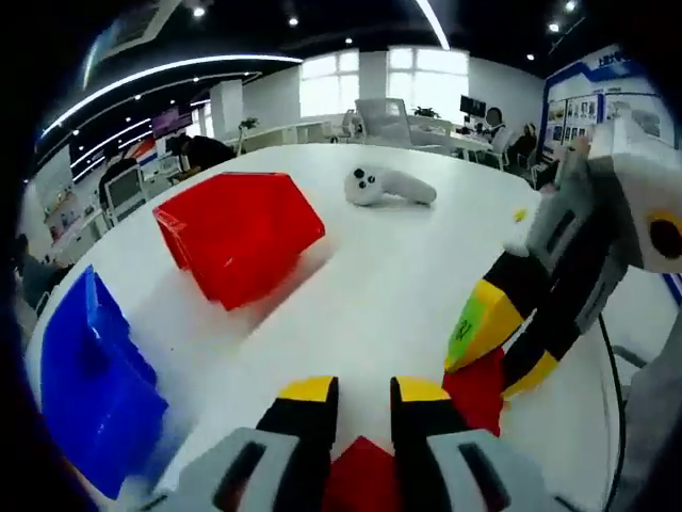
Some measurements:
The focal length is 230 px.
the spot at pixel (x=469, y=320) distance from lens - 3.6 in
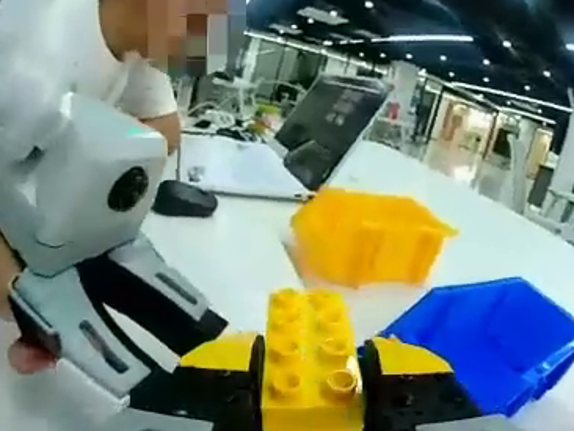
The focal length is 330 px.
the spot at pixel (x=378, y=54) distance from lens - 186.9 in
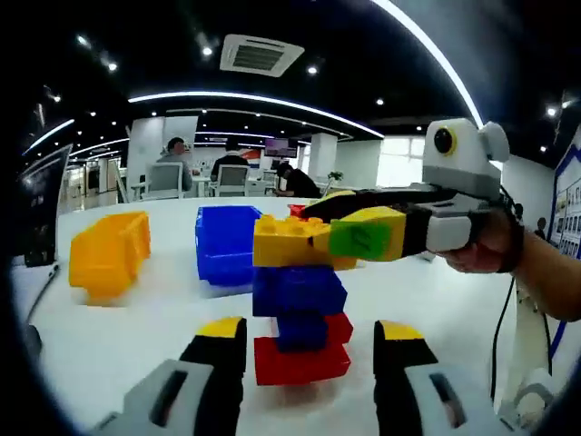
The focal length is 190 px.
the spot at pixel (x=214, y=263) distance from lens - 8.6 in
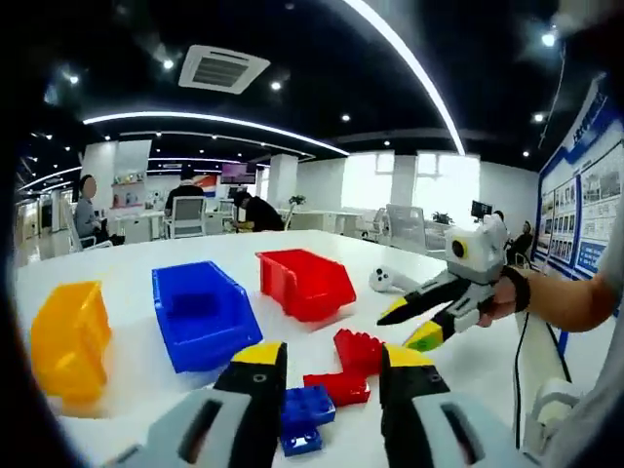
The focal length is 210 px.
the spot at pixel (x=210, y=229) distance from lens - 103.6 in
